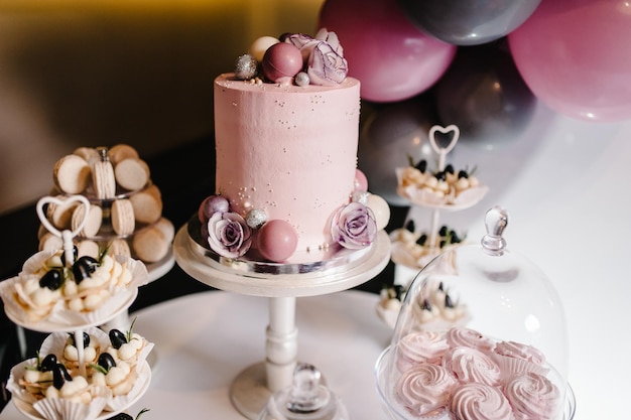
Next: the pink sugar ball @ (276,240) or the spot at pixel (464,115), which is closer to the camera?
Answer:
The pink sugar ball @ (276,240).
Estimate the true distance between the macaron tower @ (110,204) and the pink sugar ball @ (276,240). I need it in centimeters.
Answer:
25.3 cm.
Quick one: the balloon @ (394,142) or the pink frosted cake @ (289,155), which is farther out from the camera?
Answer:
The balloon.
